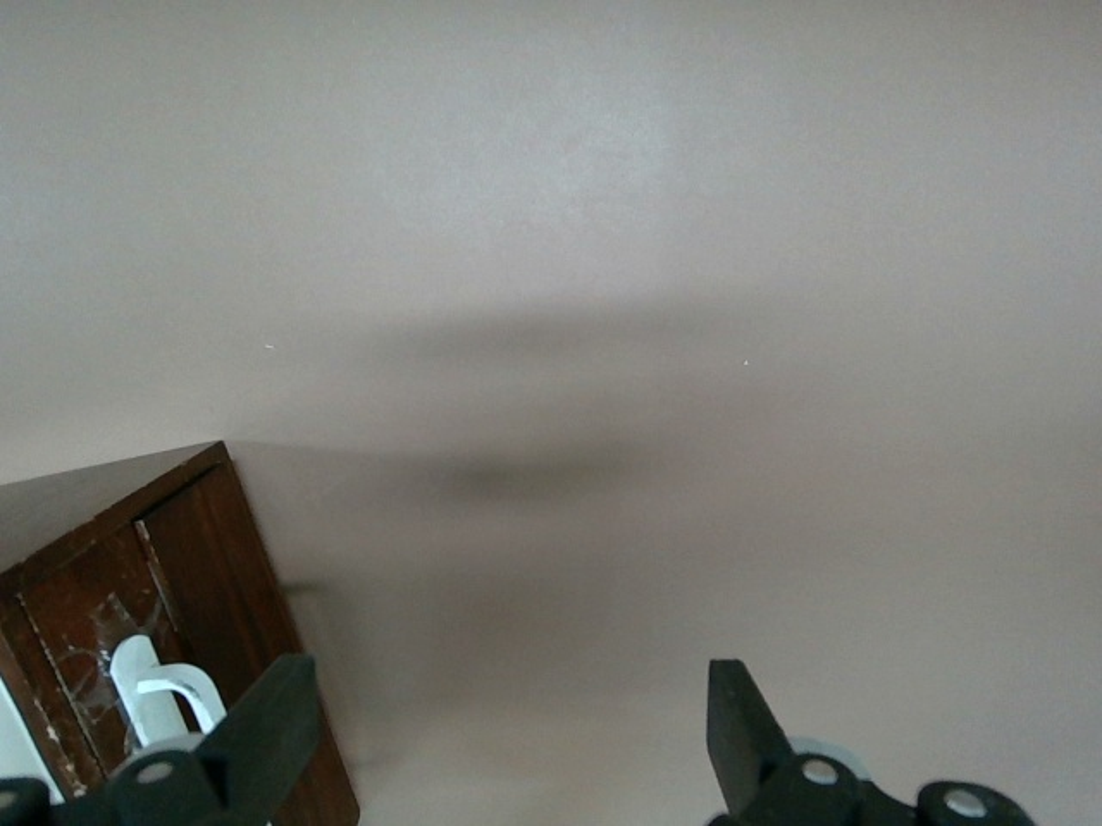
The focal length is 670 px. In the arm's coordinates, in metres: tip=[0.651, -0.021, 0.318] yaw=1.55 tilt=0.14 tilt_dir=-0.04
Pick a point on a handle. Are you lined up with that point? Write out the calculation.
Handle: at (160, 690)
Spot straight below the gripper: (537, 361)
Error right in the picture ≈ -0.198 m
Error up in the picture ≈ -0.139 m
Picture right, in the arm's axes = (cos(yaw), sin(yaw)) = (cos(1.55), sin(1.55)) = (0.021, 1.000)
Picture up, in the arm's axes = (-sin(yaw), cos(yaw)) = (-1.000, 0.021)
Move = error right × picture right + error up × picture up = -0.198 × (0.021, 1.000) + (-0.139) × (-1.000, 0.021) = (0.135, -0.201) m
Target = tip + move = (0.651, -0.021) + (0.135, -0.201) = (0.786, -0.222) m
Distance to move = √(0.135² + (-0.201)²) = 0.242 m
Lined up (within 0.02 m)? 0.242 ≥ 0.02, so no
